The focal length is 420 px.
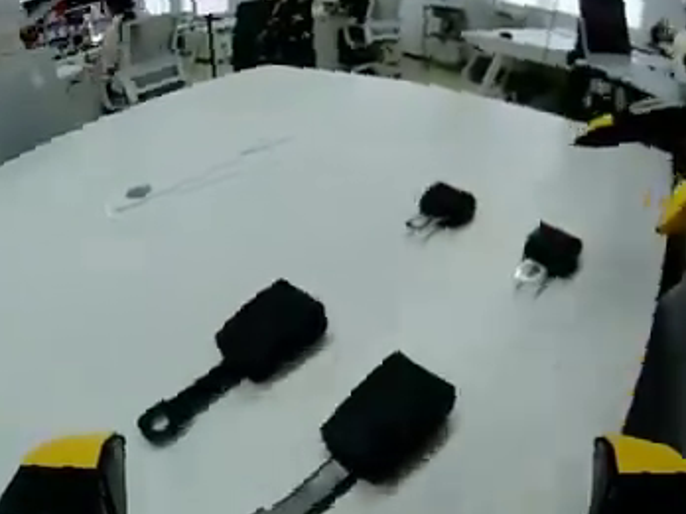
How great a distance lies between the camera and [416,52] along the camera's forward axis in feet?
15.987

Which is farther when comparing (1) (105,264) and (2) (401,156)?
(2) (401,156)

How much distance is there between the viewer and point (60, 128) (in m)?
1.042

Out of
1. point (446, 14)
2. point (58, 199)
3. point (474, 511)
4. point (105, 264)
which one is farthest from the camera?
point (446, 14)

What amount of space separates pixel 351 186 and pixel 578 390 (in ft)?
1.642

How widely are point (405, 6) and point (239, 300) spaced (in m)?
5.512

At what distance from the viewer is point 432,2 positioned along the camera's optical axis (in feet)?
14.953

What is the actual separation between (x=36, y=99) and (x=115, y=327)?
1031mm

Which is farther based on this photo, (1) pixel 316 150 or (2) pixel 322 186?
(1) pixel 316 150

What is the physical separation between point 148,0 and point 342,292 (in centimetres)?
832.3

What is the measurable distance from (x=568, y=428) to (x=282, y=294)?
10.63 inches

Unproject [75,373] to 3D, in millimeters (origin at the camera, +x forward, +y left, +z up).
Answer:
(307, 237, -106)

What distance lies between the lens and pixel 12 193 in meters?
0.698

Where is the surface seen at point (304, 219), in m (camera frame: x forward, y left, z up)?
(0.604, 0.056, 0.054)

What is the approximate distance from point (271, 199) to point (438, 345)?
401mm

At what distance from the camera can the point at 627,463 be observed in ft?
0.251

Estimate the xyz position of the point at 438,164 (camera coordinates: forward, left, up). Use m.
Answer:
(0.775, -0.184, 0.177)

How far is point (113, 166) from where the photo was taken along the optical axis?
80.9 cm

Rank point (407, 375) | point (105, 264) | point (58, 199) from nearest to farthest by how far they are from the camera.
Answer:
point (407, 375) < point (105, 264) < point (58, 199)

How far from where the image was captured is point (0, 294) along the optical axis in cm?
39.2

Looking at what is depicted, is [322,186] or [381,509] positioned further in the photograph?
[322,186]

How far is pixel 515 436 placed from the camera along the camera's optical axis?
0.269 metres

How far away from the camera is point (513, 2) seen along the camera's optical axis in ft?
13.136
